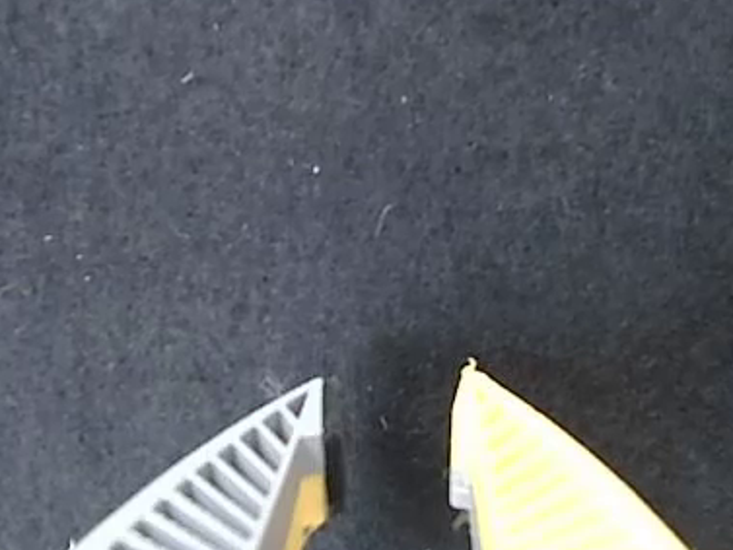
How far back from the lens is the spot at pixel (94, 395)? The depth is 14.3 cm.
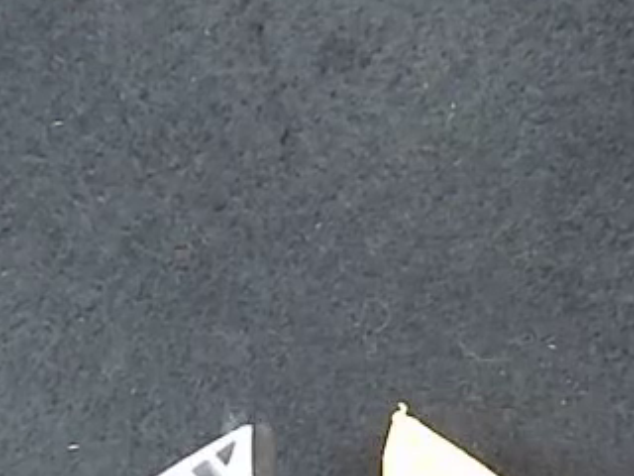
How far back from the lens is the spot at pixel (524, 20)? The depth is 16.5 cm.
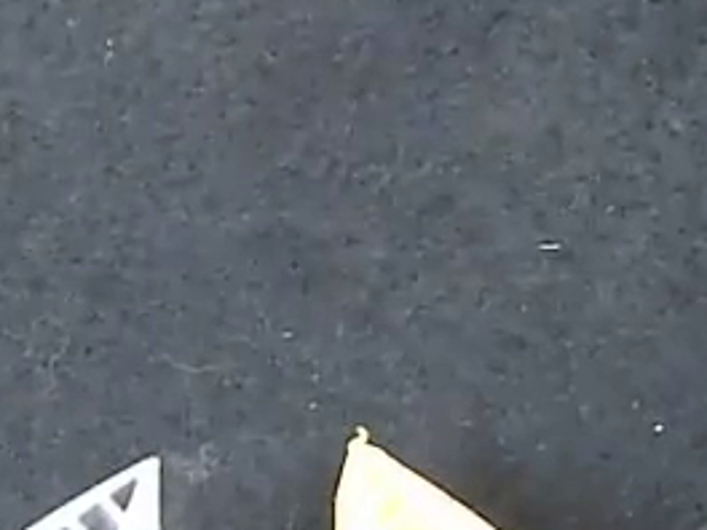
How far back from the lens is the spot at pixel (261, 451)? The depth is 15.0 cm.
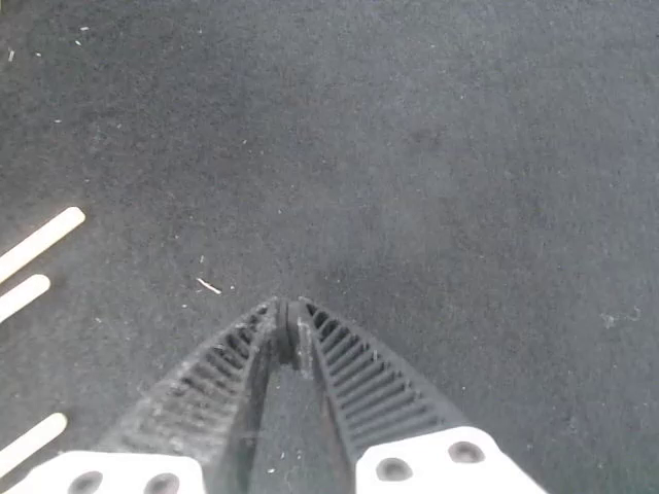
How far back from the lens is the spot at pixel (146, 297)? The depth is 14.4 cm.
